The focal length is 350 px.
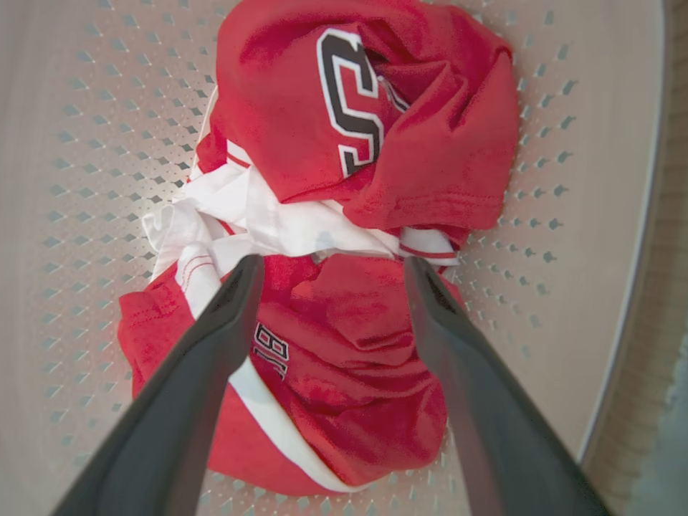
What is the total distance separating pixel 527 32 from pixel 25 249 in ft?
0.761

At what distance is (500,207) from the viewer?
178 mm

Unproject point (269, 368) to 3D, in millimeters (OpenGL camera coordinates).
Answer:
(-37, -54, -174)

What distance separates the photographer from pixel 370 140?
0.148 m

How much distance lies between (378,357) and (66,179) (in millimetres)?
167

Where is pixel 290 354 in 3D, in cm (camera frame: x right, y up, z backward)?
(-2.6, -4.8, -17.4)

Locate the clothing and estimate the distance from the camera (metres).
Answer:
[368, 144], 0.148 metres

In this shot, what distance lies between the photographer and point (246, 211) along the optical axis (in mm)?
179

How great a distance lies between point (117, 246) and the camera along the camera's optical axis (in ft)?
0.616

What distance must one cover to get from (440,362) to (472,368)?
1.1 cm

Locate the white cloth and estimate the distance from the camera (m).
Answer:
[267,222], 0.176 m

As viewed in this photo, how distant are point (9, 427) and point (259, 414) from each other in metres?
0.108

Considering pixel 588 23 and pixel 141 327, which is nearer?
pixel 588 23

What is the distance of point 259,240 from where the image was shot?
0.591ft

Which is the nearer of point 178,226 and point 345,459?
point 345,459

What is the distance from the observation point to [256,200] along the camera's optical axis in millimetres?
176

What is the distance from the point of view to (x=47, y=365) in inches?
6.21

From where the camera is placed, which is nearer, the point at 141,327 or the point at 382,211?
the point at 382,211

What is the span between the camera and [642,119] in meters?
0.110
